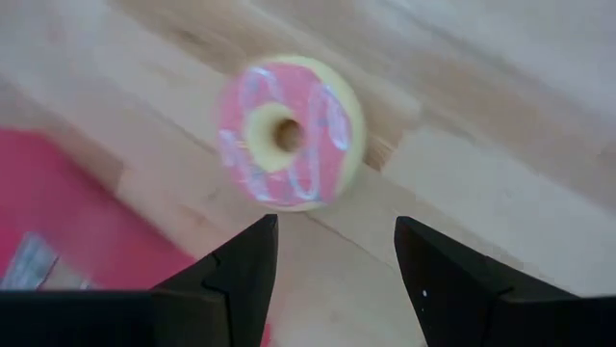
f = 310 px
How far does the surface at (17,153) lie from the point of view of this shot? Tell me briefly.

9.0 inches, roughly.

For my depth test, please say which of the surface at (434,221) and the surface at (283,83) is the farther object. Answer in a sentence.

It's the surface at (434,221).

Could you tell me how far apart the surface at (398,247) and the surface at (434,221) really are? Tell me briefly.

Approximately 3.4 inches.

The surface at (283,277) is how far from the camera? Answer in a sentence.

I'd estimate 8.1 inches.

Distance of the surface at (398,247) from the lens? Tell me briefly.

About 4.0 inches from the camera.

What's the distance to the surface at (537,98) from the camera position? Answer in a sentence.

I'd say 6.2 inches.

